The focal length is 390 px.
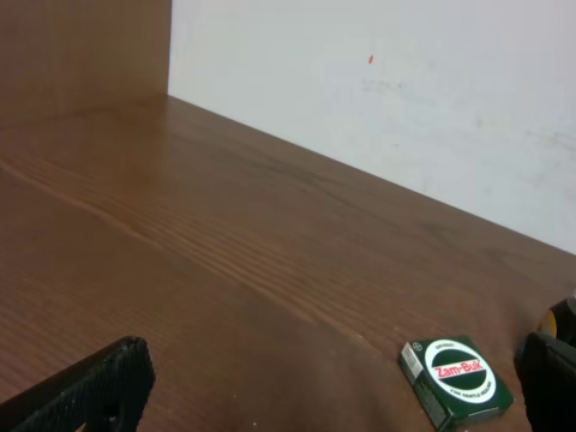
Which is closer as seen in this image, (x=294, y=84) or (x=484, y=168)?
(x=484, y=168)

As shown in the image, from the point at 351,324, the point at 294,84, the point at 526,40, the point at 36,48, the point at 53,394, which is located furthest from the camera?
the point at 294,84

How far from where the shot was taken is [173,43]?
701 mm

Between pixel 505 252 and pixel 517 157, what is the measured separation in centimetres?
13.6

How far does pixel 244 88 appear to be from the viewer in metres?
0.67

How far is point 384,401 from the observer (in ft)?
0.92

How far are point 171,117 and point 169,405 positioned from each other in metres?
0.52

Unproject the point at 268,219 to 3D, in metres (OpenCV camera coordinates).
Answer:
(-0.022, 0.004, 0.460)

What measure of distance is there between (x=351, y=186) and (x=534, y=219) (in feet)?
0.90

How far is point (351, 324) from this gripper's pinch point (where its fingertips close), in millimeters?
257

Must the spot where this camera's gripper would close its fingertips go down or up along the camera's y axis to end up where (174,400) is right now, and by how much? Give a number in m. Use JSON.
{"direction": "down", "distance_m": 0.085}

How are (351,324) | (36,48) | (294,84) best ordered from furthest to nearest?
(294,84), (36,48), (351,324)

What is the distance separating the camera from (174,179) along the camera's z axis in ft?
1.63

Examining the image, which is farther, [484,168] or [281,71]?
[281,71]

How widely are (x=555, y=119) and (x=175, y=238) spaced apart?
0.49 meters

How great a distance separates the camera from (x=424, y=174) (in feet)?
1.93

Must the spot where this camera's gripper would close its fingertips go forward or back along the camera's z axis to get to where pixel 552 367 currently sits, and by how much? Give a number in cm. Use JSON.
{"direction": "back", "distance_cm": 2.4}

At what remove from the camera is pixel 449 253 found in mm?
470

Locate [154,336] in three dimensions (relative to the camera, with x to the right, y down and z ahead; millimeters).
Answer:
(-98, 89, 297)

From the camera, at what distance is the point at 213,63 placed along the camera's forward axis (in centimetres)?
68.0

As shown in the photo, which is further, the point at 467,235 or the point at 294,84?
the point at 294,84

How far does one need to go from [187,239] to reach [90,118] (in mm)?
320

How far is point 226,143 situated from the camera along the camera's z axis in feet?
2.04

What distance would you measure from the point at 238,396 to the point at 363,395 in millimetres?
90

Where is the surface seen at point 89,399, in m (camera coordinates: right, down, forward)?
(-0.037, 0.034, 0.075)

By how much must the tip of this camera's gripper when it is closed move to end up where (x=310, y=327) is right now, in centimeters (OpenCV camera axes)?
(1.1, 6.0, 23.6)

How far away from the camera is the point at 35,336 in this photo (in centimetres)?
28.2
